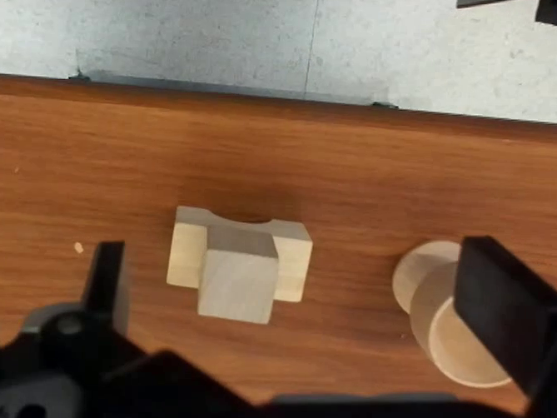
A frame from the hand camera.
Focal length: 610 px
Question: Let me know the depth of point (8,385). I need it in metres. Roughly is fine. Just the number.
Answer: 0.10

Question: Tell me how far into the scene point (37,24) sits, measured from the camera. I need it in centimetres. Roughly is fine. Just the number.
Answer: 95

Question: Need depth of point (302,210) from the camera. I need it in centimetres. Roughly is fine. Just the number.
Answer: 29

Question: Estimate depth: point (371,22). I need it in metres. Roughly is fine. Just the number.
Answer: 0.99

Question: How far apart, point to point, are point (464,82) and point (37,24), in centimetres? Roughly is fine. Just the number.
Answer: 70

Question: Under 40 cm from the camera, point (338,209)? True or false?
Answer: true

